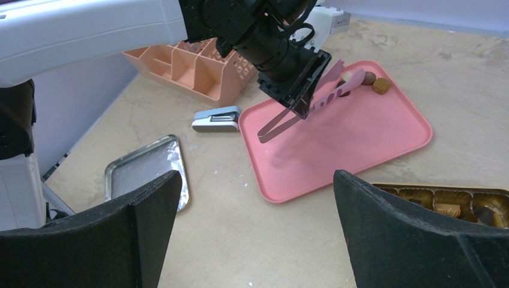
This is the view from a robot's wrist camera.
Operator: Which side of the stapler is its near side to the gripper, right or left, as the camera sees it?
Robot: right
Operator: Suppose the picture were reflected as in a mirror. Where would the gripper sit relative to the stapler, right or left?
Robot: left
